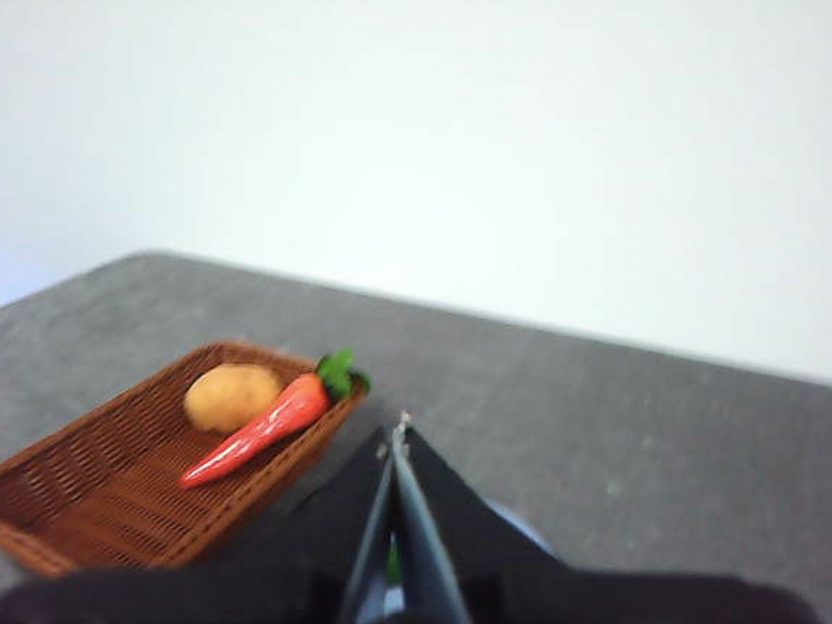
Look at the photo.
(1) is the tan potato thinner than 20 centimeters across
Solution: yes
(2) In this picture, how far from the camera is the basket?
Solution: Seen from the camera, the basket lies at a depth of 54.8 centimeters.
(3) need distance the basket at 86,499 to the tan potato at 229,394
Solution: From the basket at 86,499 to the tan potato at 229,394 it is 14.1 centimeters.
